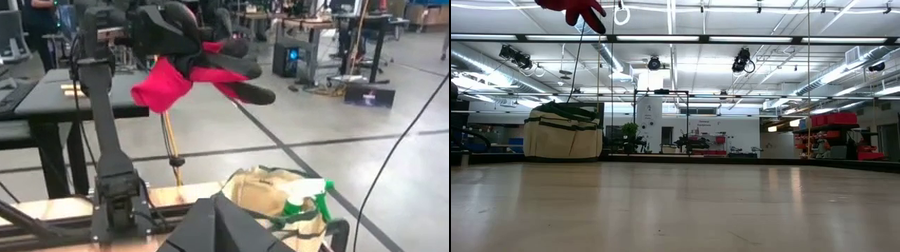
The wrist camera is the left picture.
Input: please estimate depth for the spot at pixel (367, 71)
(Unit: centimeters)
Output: I'd estimate 521.9 centimeters.
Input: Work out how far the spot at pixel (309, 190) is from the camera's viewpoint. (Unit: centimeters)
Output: The camera is 59.7 centimeters from the spot at pixel (309, 190).
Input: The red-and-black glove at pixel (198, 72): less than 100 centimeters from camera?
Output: Yes.
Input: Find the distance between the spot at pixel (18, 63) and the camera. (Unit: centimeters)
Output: It's 437.3 centimeters away.
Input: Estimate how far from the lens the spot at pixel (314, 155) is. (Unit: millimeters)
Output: Its depth is about 3032 millimeters.
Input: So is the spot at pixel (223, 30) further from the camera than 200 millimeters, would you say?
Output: Yes.
